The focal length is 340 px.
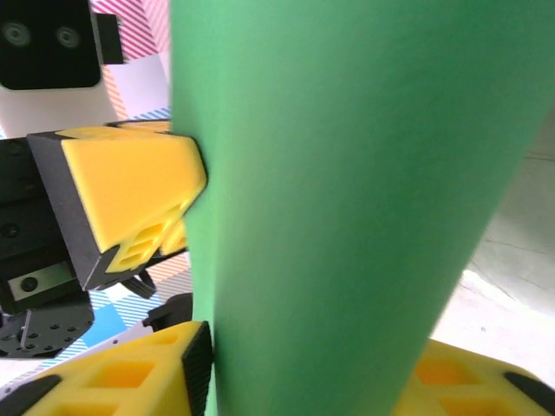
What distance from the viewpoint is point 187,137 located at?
9.9 centimetres

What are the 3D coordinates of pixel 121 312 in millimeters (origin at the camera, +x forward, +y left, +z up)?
(708, 317, -216)

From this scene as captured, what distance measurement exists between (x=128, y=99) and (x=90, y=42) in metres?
0.467

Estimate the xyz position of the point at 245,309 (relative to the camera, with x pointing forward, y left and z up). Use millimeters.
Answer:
(71, 6, -21)

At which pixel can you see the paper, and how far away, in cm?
(347,191), 5.2 cm

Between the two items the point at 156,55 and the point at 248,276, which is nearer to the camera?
the point at 248,276

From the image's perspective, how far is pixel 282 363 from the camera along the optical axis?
0.209 feet

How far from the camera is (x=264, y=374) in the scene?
67mm

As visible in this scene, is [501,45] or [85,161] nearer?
[501,45]

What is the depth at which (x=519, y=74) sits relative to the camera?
0.044m

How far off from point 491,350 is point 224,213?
0.114 meters

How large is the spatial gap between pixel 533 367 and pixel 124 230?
13.6cm

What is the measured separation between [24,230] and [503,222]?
0.167 m

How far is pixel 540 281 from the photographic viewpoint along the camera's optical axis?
0.096m

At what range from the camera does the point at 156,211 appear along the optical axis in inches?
3.85

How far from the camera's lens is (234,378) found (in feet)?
0.252

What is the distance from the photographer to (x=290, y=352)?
6.2cm

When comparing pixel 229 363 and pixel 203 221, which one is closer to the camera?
pixel 229 363
